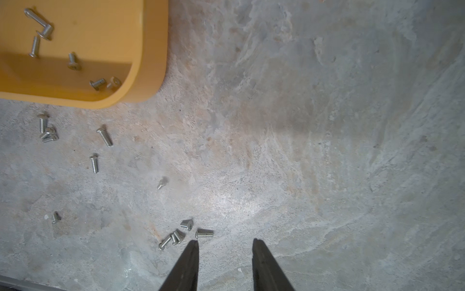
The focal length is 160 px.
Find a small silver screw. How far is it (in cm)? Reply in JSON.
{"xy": [34, 51], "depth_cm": 19.8}
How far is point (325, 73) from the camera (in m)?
0.167
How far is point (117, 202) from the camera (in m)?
0.233
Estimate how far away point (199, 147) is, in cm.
20.1
